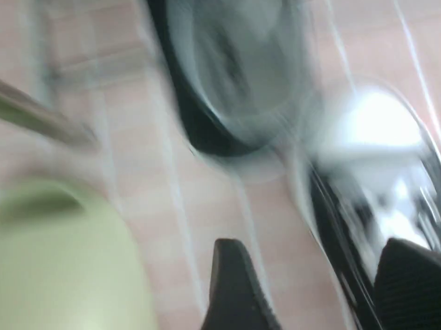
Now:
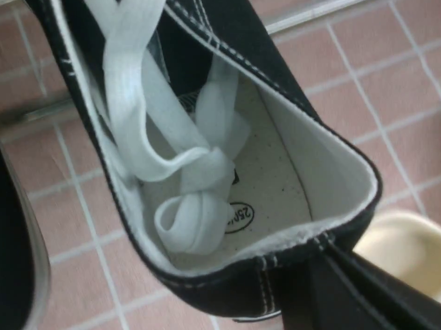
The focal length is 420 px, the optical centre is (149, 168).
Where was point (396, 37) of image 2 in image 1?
out of view
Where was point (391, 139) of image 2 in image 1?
out of view
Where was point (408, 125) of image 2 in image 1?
out of view
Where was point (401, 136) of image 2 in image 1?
out of view
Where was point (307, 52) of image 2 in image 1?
out of view
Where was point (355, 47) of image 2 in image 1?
out of view
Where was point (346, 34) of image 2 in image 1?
out of view
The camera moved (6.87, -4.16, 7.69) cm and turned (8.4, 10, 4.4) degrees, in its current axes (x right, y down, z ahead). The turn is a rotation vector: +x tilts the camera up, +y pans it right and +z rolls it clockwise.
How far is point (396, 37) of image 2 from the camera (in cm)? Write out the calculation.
In image 1: out of view, so can't triangulate
Depth ~ 29.0 cm
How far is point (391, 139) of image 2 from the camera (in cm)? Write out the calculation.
In image 1: out of view, so can't triangulate
Depth ~ 27.0 cm
